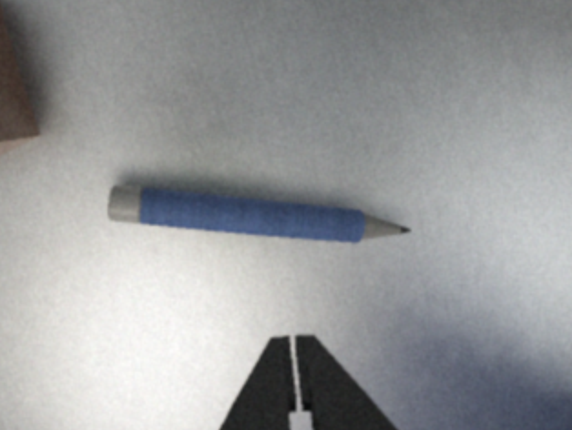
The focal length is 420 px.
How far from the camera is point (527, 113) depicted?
0.634 feet

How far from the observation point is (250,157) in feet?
0.545

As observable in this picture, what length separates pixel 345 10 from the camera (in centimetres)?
16.0

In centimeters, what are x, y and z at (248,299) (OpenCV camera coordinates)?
(-1.6, 3.7, 18.0)

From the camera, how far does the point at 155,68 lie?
150 millimetres

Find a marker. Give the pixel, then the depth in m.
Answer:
[245, 215], 0.157 m

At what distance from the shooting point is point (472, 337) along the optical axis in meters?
0.218

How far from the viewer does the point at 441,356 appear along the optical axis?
0.215 m

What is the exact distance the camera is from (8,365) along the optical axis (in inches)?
6.38

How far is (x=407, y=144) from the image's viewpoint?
181mm
